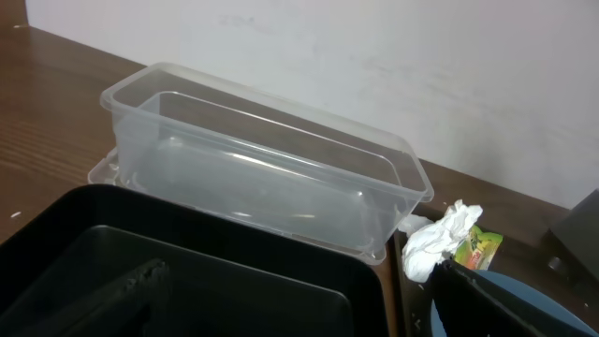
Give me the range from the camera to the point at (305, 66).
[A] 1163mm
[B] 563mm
[B]

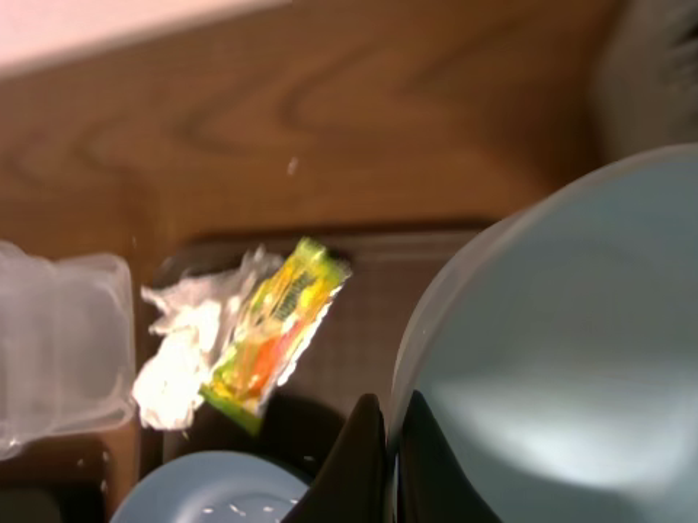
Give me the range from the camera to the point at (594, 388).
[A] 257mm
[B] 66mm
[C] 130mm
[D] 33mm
[C]

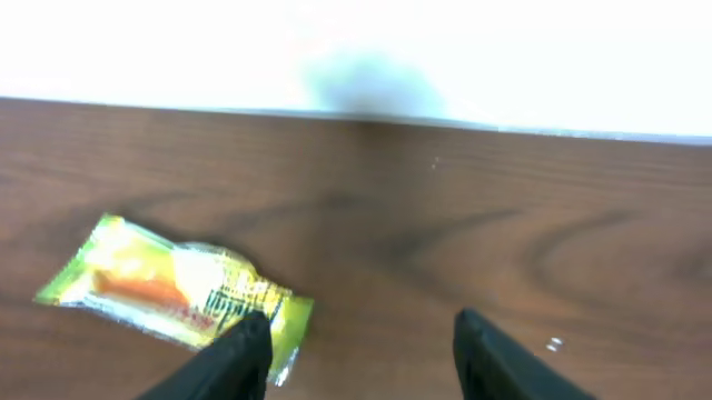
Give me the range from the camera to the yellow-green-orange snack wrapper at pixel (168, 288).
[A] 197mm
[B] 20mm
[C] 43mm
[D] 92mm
[A]

